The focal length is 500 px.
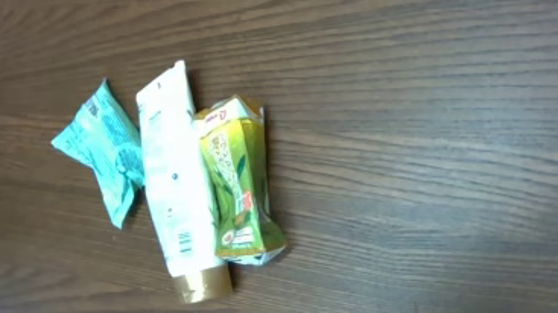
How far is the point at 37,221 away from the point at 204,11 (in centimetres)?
28.3

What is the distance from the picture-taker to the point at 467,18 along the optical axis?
39.8 centimetres

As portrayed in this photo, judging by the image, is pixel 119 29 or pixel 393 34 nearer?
pixel 393 34

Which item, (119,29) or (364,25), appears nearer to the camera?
(364,25)

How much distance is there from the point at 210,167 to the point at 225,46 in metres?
0.12

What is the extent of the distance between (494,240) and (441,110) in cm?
11.1

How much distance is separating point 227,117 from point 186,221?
9.5cm

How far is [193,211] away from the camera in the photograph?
420 millimetres

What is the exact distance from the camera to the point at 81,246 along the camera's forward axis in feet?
1.65

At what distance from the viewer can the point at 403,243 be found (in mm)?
394

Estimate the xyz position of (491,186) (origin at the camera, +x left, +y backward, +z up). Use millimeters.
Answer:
(-165, -376, -23)

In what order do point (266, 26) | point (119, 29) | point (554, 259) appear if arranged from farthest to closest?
point (119, 29)
point (266, 26)
point (554, 259)

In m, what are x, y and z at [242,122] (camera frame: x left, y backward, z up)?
(0.029, -0.400, 0.027)

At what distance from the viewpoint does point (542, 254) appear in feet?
1.17

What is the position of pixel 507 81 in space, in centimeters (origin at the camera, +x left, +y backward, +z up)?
(-17.8, -38.2, 5.8)

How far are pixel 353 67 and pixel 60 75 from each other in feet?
1.05

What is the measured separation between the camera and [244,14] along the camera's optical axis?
0.47 meters

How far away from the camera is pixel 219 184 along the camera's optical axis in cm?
41.6

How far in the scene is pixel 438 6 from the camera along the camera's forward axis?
1.337 ft

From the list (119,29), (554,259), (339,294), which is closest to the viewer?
(554,259)

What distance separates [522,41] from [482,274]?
7.20 inches

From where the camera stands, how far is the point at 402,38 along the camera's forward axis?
41.5cm

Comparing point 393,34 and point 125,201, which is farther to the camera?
point 125,201
